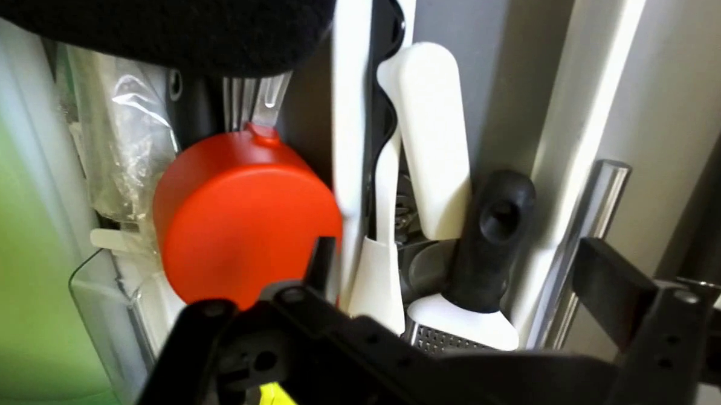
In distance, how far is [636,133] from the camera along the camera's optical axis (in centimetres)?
20.4

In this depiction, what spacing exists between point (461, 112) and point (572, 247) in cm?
9.7

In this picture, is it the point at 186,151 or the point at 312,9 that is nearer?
the point at 312,9

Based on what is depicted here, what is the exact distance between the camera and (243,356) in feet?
0.365

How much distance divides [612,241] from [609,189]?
3.6 cm

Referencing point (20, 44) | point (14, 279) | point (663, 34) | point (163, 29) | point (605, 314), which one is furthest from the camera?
point (14, 279)

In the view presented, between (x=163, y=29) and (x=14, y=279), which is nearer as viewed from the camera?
(x=163, y=29)

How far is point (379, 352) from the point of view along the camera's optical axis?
87 mm

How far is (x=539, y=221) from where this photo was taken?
0.743 ft

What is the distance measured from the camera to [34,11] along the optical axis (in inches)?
6.76

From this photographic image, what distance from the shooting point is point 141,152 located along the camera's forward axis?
0.767 ft

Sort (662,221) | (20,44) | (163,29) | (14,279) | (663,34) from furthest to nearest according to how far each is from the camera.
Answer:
(14,279) → (20,44) → (662,221) → (663,34) → (163,29)

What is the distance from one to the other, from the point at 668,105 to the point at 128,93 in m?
0.252

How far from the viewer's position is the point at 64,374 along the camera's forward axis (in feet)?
1.198

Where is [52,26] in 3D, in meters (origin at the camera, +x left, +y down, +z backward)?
(0.118, -0.068, -0.173)

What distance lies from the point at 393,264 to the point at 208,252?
0.104 m

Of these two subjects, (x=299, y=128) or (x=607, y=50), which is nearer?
(x=607, y=50)

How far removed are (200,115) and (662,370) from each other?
0.719 ft

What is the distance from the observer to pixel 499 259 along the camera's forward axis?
229 mm

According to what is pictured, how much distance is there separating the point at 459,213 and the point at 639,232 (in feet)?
0.303

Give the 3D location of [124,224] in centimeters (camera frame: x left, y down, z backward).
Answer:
(14.2, 1.3, -27.1)

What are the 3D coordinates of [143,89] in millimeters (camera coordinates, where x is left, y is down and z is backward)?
(107, -56, -221)

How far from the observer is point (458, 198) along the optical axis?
0.230 m
